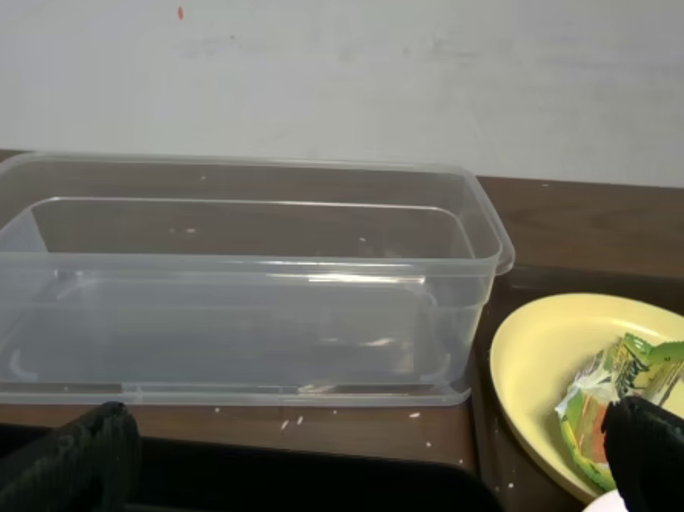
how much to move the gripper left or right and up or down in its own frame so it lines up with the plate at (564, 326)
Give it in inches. right 5.6 in, down 5.4 in
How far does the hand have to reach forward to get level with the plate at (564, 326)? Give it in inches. roughly 9.1 in
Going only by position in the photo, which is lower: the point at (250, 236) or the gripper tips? the gripper tips
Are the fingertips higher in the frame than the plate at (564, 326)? no
